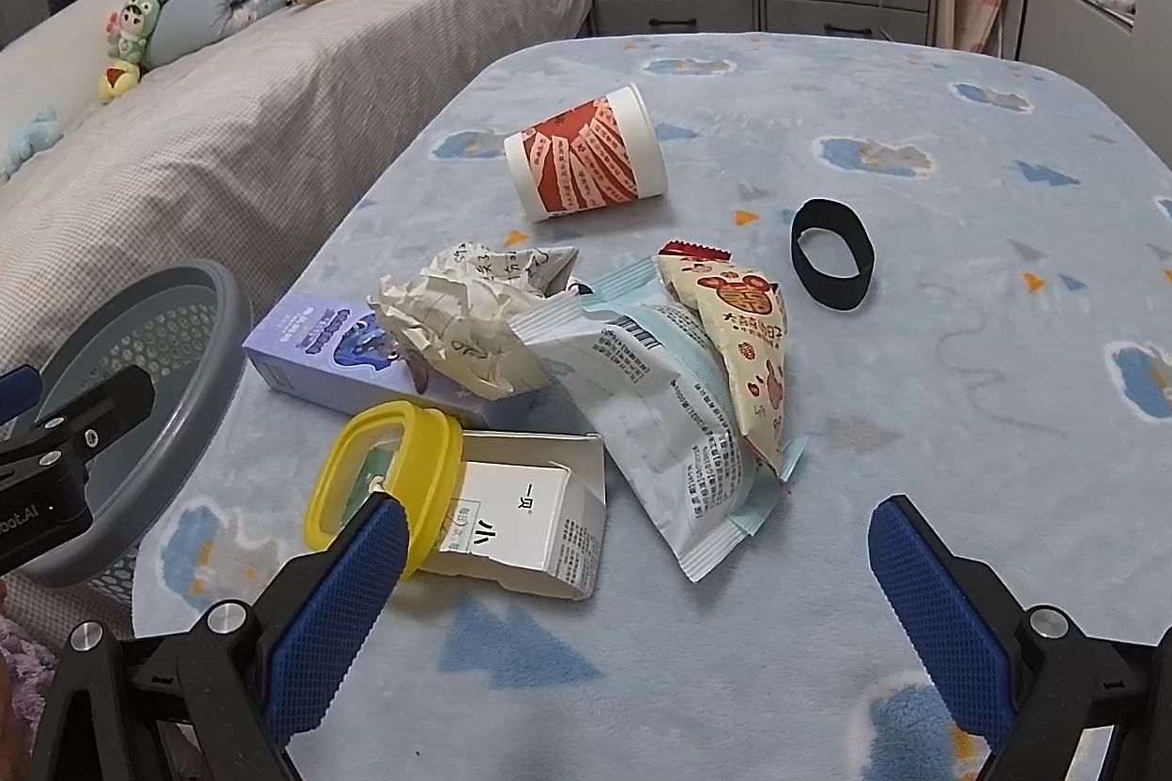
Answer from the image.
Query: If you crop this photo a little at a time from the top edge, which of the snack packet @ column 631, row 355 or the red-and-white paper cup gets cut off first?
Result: the red-and-white paper cup
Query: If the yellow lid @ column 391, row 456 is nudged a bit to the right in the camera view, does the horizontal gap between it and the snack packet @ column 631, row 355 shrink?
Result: yes
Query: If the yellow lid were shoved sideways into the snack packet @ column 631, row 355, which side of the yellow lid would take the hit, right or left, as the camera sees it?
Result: right
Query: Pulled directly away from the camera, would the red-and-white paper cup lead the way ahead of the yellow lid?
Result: yes
